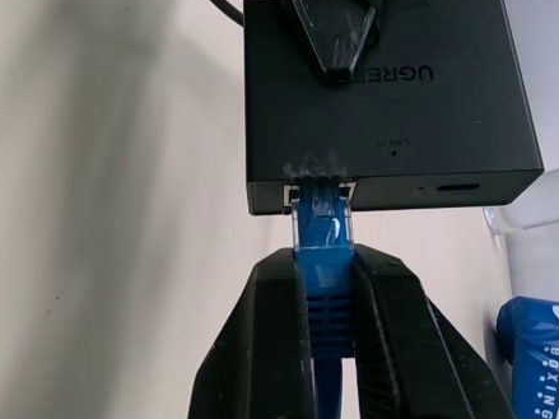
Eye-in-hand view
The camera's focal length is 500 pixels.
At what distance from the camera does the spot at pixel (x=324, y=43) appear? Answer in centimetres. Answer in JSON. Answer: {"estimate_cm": 10.9}
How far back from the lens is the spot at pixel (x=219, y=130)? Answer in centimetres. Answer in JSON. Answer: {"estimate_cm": 24.1}
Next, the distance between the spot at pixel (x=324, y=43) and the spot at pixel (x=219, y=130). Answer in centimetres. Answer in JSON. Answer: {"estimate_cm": 13.8}
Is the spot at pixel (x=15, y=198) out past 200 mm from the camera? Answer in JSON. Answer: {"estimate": false}
